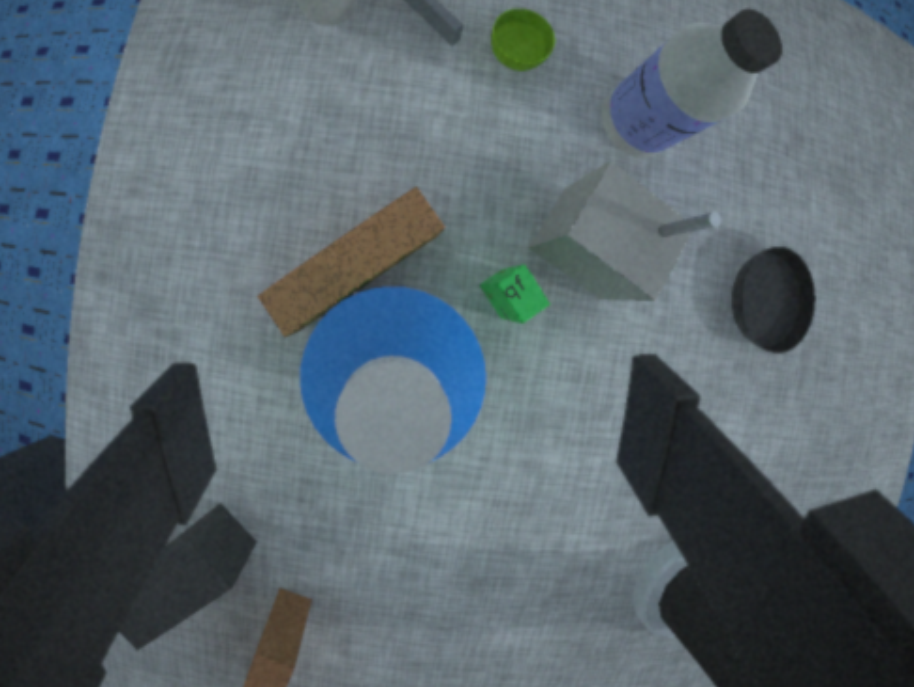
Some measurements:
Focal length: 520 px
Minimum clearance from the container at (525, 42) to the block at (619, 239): 3 inches
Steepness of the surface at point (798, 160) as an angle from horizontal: 0 deg
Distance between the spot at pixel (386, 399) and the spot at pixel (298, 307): 6 inches
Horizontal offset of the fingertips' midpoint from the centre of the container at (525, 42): 8 inches
